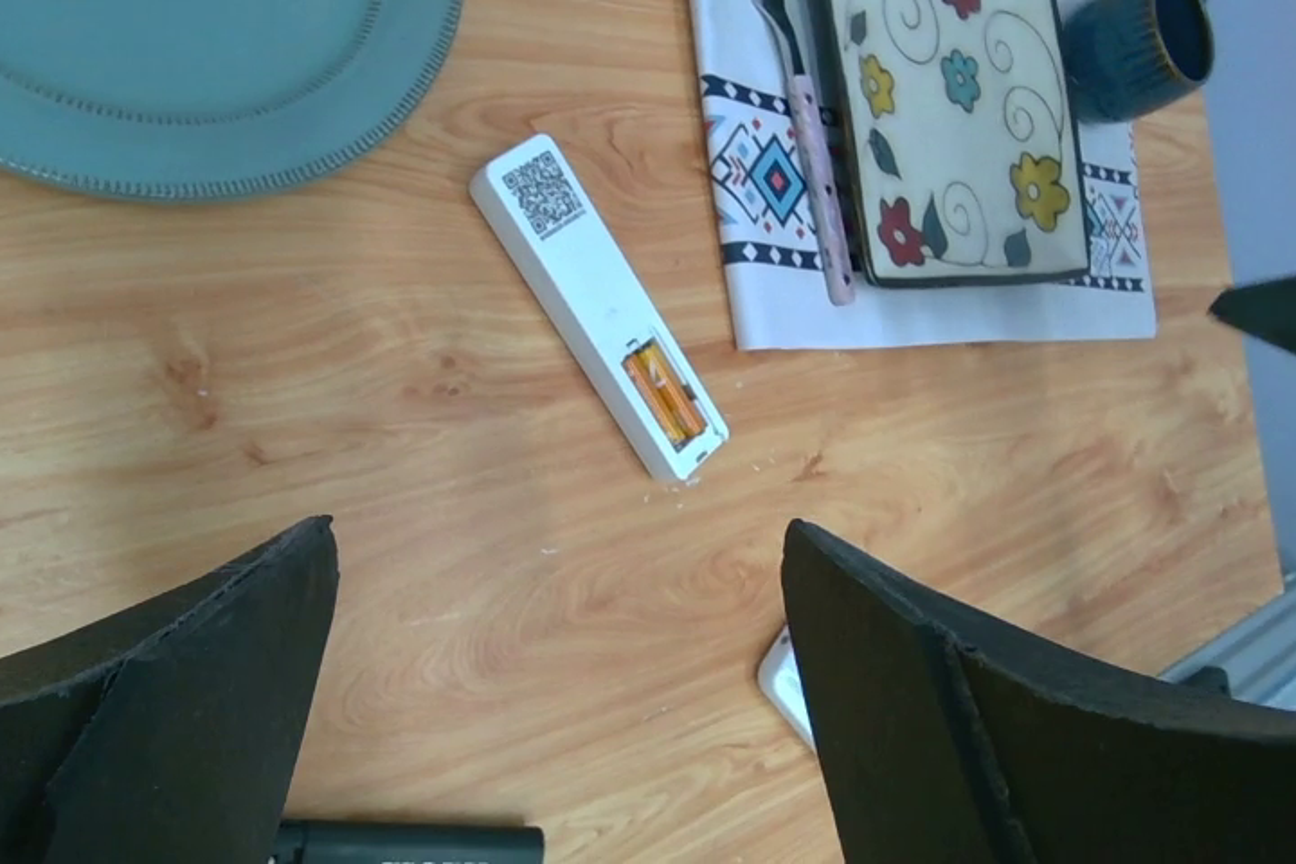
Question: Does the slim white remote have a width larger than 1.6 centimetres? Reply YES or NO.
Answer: YES

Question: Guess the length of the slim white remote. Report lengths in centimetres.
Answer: Taking its longest dimension, the slim white remote measures about 14.9 centimetres.

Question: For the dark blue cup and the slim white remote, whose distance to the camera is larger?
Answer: Between the dark blue cup and the slim white remote, the more distant from the lens is the dark blue cup.

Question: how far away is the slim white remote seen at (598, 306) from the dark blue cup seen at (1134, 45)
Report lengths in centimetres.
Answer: The vector from the dark blue cup to the slim white remote has a length of 41.8 centimetres.

